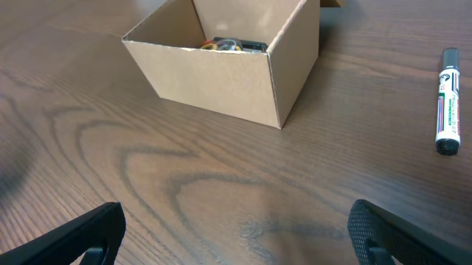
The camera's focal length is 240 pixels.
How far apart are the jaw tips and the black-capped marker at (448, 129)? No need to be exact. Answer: 0.22 m from the fingertips.
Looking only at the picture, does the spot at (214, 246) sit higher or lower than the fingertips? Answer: In the picture, the spot at (214, 246) appears lower than the fingertips.
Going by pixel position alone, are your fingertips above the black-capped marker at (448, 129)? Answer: No.
